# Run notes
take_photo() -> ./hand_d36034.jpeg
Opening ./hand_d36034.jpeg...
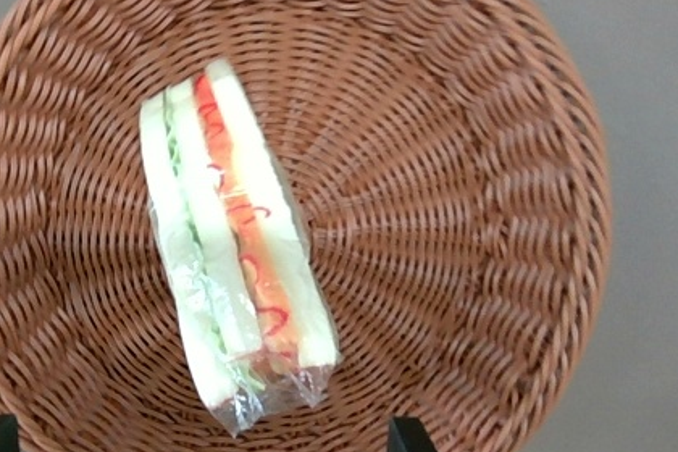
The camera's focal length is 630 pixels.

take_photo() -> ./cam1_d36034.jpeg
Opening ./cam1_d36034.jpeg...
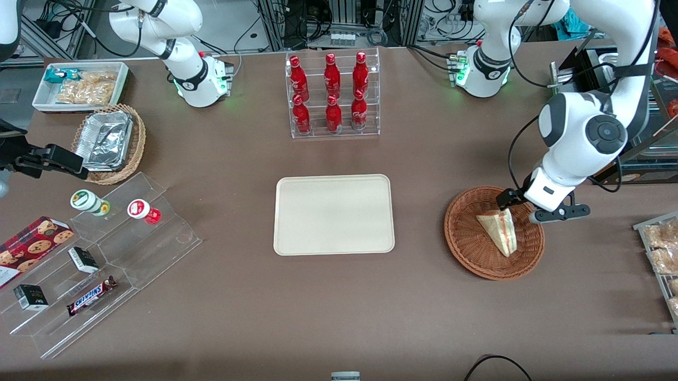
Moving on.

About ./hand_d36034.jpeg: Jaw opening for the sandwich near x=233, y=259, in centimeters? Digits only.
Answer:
5.2
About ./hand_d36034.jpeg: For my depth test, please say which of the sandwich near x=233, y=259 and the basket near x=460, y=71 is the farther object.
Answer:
basket
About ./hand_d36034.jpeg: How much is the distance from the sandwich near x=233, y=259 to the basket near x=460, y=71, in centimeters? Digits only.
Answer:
15.0
